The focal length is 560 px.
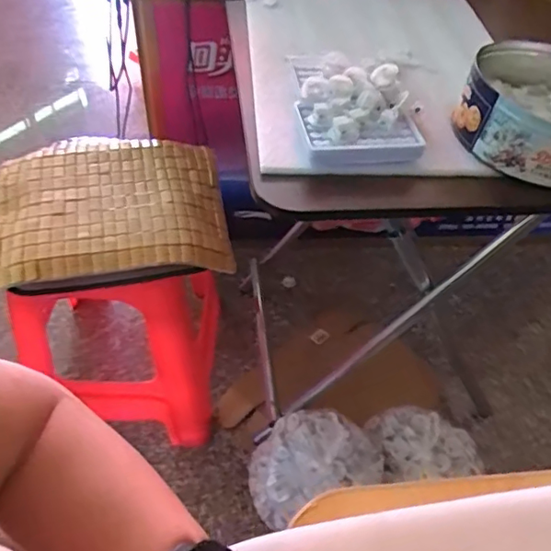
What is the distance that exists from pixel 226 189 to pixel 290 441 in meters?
0.62

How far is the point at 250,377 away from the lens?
1.23 meters

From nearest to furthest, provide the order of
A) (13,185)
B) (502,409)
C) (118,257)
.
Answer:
1. (118,257)
2. (13,185)
3. (502,409)

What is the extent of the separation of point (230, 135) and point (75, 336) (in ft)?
1.97

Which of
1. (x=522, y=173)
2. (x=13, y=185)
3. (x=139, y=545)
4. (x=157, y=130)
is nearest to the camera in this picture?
(x=139, y=545)

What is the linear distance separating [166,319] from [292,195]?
417mm

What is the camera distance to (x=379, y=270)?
1.41m

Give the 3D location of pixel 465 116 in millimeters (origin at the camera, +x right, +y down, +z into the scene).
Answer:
(218, -182, 636)

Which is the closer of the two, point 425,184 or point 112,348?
point 425,184

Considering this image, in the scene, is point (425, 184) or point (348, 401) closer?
point (425, 184)

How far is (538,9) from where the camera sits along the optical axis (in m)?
1.03

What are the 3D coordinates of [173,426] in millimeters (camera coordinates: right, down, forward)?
(-198, 292, 1084)

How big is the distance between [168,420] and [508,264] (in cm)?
90.2

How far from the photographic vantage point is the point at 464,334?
123.0 cm

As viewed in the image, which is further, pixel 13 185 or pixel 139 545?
pixel 13 185

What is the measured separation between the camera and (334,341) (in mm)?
1319

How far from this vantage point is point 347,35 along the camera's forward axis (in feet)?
3.04

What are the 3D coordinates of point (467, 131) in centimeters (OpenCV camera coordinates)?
(22.0, -16.5, 63.7)

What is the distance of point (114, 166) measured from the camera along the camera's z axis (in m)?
0.94

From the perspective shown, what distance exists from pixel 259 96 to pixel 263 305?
71.6 cm

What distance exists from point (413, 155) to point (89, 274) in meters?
0.47

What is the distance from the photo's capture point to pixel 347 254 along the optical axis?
1.45 m

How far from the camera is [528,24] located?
1049mm
